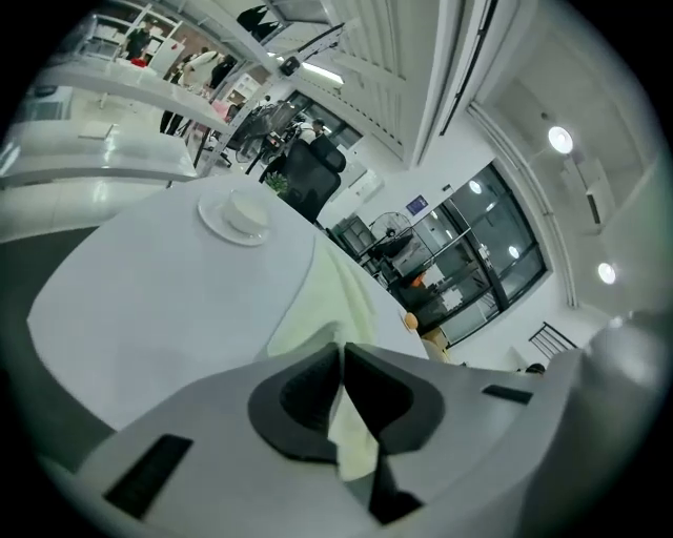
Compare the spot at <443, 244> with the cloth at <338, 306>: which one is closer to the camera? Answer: the cloth at <338, 306>
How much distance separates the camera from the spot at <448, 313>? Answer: 3.60 metres
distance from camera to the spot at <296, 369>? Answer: 0.07 metres
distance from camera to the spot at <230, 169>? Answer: 2.36 metres
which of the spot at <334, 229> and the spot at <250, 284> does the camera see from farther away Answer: the spot at <334, 229>
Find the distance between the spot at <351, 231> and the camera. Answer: 3.62 metres
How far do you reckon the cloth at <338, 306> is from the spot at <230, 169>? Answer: 3.40 metres
